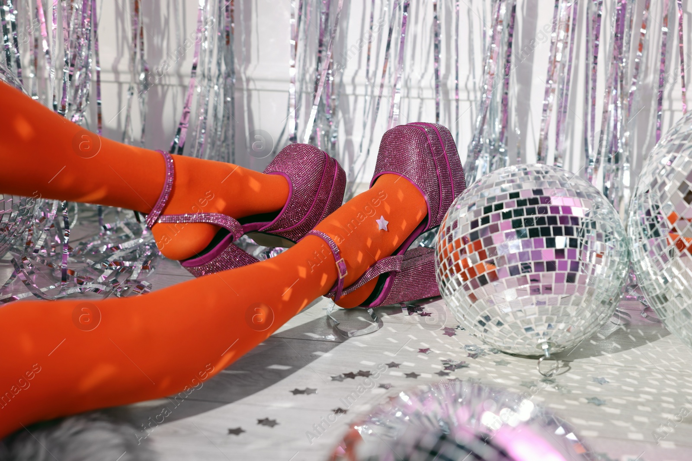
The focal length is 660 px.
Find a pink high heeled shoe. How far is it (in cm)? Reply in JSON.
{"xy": [280, 228], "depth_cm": 76.5}
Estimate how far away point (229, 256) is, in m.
0.682
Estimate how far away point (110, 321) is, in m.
0.468
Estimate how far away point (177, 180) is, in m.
0.619
